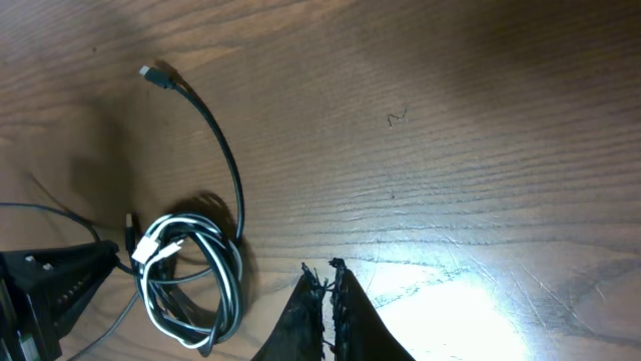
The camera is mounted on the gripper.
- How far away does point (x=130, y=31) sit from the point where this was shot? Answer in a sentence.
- The depth is 28.8 cm.
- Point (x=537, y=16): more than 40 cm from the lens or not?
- no
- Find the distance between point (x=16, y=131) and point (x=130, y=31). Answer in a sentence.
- The distance is about 22.4 cm.
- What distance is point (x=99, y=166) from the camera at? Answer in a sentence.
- It's 32.8 cm away.
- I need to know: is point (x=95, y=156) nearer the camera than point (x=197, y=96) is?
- no
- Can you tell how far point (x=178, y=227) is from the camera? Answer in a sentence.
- It's roughly 27.3 cm from the lens.
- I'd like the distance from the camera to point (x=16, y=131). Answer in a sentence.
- I'd say 38.1 cm.
